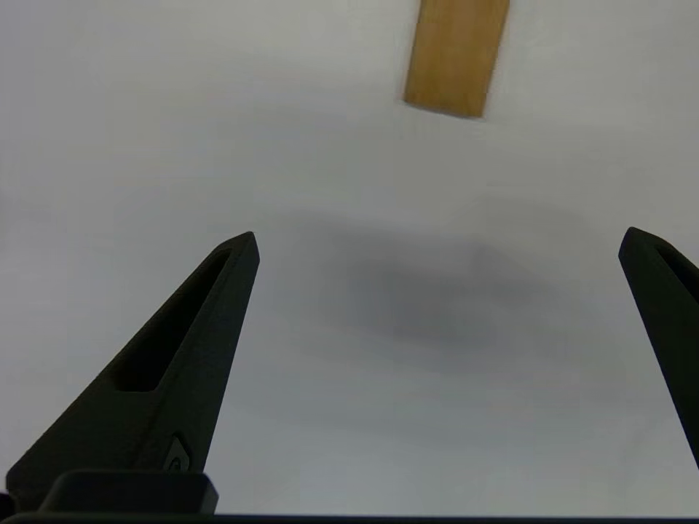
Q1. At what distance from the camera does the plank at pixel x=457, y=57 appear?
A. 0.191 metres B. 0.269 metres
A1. A. 0.191 metres

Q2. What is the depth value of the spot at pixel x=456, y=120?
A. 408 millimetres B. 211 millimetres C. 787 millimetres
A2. B. 211 millimetres

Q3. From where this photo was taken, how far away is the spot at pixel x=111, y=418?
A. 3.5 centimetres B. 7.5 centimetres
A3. B. 7.5 centimetres

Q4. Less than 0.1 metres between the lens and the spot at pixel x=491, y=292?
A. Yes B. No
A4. B. No

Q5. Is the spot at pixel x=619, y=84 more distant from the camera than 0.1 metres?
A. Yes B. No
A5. A. Yes

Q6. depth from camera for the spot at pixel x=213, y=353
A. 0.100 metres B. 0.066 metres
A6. A. 0.100 metres

